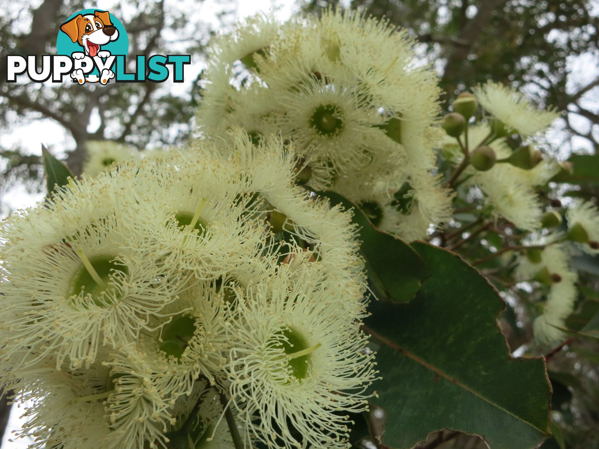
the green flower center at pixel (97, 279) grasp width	1.4 cm
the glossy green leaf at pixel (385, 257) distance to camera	21.0 cm
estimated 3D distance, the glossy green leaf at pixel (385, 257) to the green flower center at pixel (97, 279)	8.8 cm
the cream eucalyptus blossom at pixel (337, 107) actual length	9.4 cm
